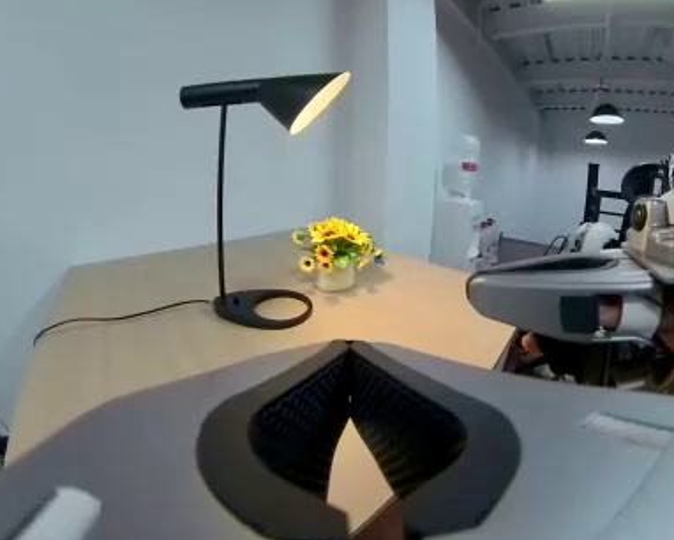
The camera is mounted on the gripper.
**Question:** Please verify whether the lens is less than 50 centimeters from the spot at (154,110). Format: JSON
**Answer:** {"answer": false}

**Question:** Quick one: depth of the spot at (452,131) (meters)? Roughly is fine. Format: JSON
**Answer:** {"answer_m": 2.06}

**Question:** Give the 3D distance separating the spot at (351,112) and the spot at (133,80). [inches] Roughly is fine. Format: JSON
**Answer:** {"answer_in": 40}

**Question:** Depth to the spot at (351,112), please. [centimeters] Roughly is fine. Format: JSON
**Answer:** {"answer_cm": 122}

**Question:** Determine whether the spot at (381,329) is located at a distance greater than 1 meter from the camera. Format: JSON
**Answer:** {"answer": false}

